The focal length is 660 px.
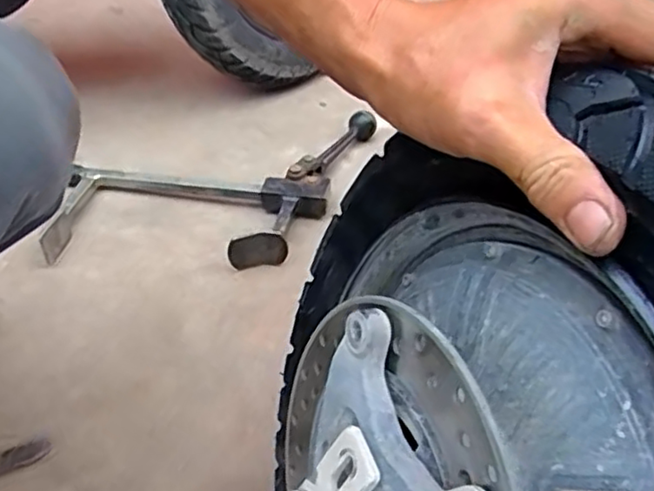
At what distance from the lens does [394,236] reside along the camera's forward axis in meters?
0.35

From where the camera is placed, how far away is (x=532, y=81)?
0.25 meters

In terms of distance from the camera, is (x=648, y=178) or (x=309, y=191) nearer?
(x=648, y=178)

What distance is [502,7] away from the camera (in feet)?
0.80

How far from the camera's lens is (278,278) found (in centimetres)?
73.1

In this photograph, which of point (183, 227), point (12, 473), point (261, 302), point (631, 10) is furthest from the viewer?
point (183, 227)

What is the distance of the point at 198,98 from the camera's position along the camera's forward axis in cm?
102.8

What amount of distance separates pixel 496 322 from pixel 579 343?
0.04 metres

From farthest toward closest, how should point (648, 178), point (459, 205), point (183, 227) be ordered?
point (183, 227), point (459, 205), point (648, 178)

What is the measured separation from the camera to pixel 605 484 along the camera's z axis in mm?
230

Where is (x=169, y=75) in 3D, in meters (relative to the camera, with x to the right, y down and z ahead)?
(-0.258, -0.277, 1.095)

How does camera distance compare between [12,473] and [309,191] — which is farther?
[309,191]

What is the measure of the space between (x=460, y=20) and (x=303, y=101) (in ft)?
2.56

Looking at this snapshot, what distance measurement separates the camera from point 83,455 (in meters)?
0.57

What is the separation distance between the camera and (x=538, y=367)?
258mm

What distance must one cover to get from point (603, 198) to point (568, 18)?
68 millimetres

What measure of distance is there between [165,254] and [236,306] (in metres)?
0.13

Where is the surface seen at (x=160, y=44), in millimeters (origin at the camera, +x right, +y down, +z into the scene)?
(-287, -345, 1157)

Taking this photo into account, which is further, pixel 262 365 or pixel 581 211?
pixel 262 365

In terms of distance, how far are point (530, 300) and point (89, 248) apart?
60.0 cm

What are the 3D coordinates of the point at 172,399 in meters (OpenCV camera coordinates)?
(-0.139, 0.138, 0.600)

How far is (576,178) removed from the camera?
0.23 metres

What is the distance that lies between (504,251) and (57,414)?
0.46m
